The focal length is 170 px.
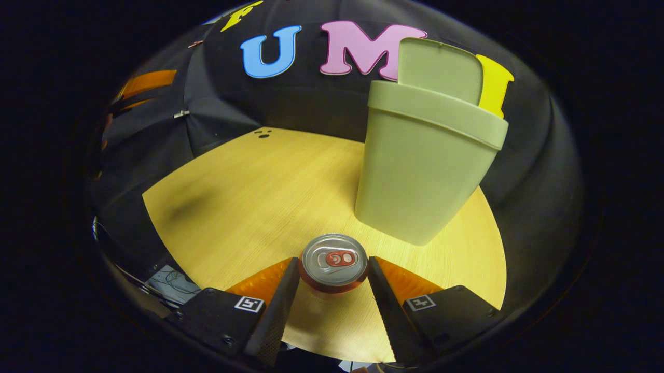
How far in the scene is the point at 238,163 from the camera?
50.3cm

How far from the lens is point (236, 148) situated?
0.601 meters

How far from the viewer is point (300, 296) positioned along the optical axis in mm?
195

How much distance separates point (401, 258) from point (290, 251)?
20.0cm

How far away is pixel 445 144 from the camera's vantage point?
165 millimetres

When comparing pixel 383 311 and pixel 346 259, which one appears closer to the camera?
pixel 383 311

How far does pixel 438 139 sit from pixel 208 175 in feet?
1.996

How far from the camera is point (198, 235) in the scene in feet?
0.847

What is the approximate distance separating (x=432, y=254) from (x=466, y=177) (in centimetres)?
19.0

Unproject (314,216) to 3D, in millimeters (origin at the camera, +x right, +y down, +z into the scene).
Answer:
(-39, 60, 339)

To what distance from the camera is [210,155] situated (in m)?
0.559

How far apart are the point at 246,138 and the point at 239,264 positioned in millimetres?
703

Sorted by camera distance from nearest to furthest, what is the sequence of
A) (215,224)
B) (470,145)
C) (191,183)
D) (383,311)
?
1. (383,311)
2. (470,145)
3. (215,224)
4. (191,183)

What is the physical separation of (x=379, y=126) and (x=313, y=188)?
0.834ft

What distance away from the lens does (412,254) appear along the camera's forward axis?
0.879ft

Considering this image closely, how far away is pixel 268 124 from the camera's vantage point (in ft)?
2.528

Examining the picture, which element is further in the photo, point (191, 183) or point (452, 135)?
point (191, 183)

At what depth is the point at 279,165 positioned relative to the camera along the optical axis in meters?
0.504

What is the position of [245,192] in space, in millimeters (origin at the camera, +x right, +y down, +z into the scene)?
(-227, 3, 386)

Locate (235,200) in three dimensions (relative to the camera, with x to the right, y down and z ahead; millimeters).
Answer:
(-239, 26, 358)

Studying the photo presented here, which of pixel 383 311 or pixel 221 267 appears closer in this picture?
pixel 383 311

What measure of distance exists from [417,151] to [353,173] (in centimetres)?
29.1

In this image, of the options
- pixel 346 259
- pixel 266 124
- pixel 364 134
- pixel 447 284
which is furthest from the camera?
pixel 266 124
